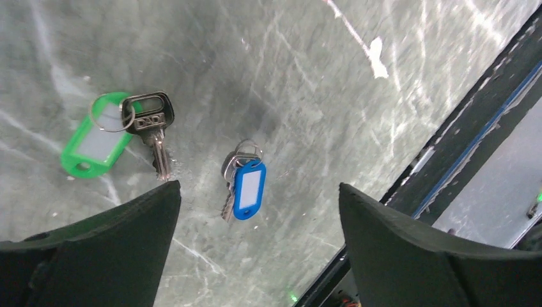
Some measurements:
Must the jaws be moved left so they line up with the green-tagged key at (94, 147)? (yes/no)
yes
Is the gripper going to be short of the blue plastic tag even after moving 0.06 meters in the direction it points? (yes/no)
no
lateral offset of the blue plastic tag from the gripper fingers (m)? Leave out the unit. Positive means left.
0.007
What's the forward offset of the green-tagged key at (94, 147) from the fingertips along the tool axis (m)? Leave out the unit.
0.005
